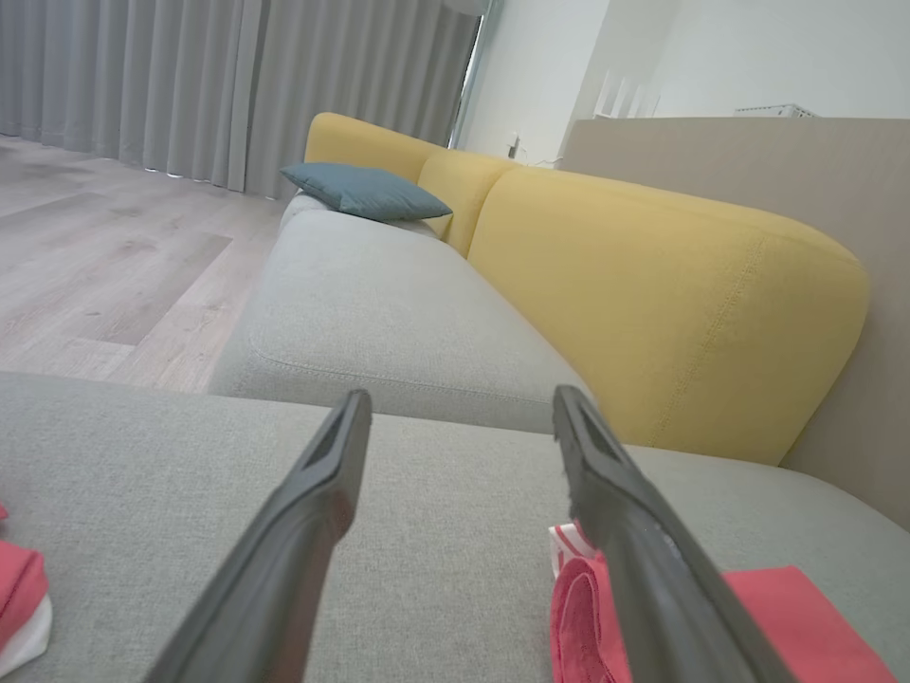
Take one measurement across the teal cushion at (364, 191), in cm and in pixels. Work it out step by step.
Real size: about 65.1 cm
Endpoints: (281, 170), (450, 213)
Size in the image = sqrt((450 - 281)^2 + (213 - 170)^2) = 174 px
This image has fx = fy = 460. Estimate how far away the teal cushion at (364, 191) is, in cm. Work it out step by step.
Distance from the camera = focal length * real size / size in the image = 460 * 65.1 / 174 = 172.1 cm
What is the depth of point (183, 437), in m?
0.332
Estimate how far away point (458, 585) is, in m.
0.269
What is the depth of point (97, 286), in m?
1.310
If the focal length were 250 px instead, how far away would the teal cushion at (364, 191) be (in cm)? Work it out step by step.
Distance from the camera = focal length * real size / size in the image = 250 * 65.1 / 174 = 93.5 cm
